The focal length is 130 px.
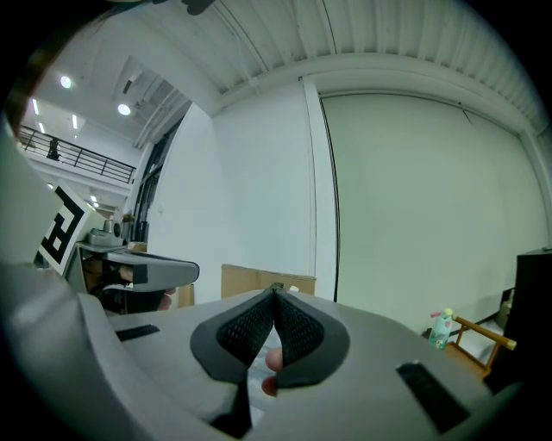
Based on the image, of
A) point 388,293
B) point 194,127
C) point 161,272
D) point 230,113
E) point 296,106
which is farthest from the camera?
point 194,127

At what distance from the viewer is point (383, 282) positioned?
1.985 ft

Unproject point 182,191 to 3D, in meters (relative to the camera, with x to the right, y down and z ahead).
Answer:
(-1.010, -0.344, 1.199)

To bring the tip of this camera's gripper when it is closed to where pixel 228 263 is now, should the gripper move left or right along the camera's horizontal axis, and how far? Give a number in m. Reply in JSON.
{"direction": "left", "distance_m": 0.305}

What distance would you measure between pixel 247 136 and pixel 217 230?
0.815 meters

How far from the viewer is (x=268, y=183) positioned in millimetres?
802

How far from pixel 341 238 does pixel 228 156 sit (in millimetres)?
1079

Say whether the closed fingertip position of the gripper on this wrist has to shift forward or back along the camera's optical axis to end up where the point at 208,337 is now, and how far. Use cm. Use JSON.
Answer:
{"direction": "back", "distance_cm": 6.5}

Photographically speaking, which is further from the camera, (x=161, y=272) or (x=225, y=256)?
(x=225, y=256)

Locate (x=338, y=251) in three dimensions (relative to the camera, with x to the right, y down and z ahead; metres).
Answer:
(0.377, 0.168, 0.737)

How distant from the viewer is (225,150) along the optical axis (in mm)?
1041

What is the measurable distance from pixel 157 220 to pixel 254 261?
1588mm

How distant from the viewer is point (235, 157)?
38.02 inches

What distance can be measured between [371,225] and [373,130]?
2.543ft

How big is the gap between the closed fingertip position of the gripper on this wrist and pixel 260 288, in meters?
0.645

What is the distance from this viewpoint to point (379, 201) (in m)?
0.688

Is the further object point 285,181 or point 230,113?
point 230,113

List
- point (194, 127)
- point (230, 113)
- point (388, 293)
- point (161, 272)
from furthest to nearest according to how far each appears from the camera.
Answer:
point (194, 127), point (230, 113), point (388, 293), point (161, 272)

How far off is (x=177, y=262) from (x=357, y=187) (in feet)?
3.091

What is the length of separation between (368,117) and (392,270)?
3.927 ft

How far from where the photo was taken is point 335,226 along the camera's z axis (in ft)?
1.918

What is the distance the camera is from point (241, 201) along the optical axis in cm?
85.5

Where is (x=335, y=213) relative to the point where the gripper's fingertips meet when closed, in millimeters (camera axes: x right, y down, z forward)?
(300, -104, 499)

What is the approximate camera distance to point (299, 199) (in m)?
0.708

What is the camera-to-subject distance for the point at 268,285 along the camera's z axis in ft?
2.134

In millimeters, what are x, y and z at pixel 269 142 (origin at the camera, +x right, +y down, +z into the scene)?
(-51, -598, 866)
